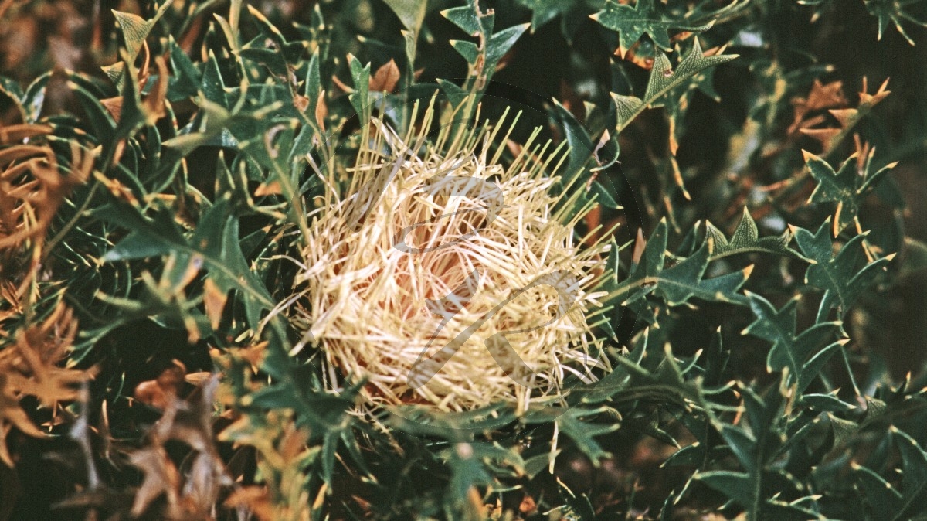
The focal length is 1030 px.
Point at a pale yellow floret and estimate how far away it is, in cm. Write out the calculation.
Location: (403, 284)
Edges: (309, 229), (589, 318)
Span in pixels = sqrt((589 - 309)^2 + (318 - 229)^2) = 294 px
Real span ≈ 4.7 cm
Distance from the camera = focal length * real span / span in pixels = 1030 * 4.7 / 294 = 16.5 cm
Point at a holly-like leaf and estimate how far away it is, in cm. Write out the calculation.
Location: (198, 246)
Edges: (101, 209), (273, 301)
Span in pixels = sqrt((273 - 101)^2 + (301 - 209)^2) = 195 px
Real span ≈ 2.7 cm
Distance from the camera = focal length * real span / span in pixels = 1030 * 2.7 / 195 = 14.3 cm
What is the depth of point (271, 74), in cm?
17.1
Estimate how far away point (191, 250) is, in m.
0.138
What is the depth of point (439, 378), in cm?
15.7
